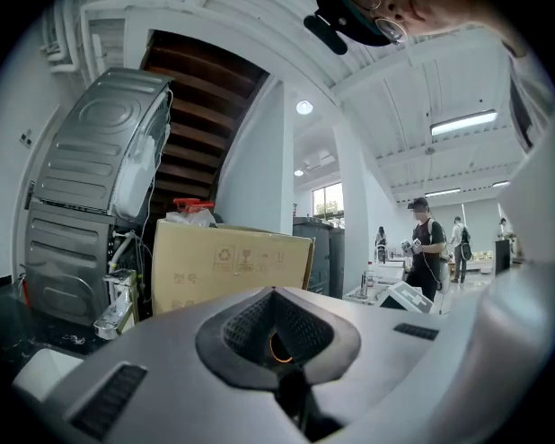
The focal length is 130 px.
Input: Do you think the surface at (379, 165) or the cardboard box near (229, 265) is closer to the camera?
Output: The cardboard box near (229, 265) is closer to the camera.
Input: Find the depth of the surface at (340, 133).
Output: Close to 145.7 centimetres.
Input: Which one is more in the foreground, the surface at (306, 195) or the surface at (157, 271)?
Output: Pretty sure it's the surface at (157, 271).
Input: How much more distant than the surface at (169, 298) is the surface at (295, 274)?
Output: My estimate is 24.7 centimetres.
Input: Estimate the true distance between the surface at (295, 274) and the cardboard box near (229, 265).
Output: ~27.0 centimetres
